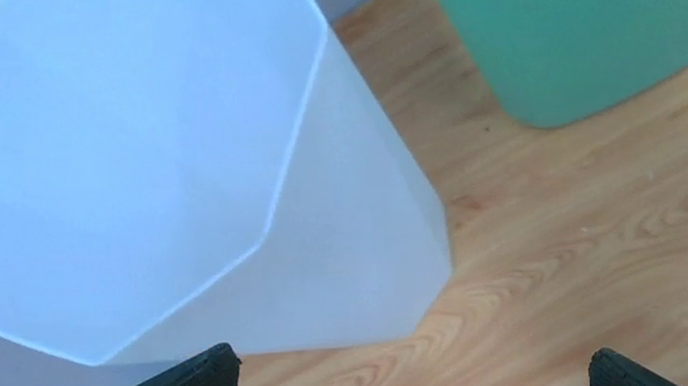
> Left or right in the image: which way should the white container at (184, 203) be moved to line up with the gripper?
Right
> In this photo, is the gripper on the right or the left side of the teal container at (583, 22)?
Left
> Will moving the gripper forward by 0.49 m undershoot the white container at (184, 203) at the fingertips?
No
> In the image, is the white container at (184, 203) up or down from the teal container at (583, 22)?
Down
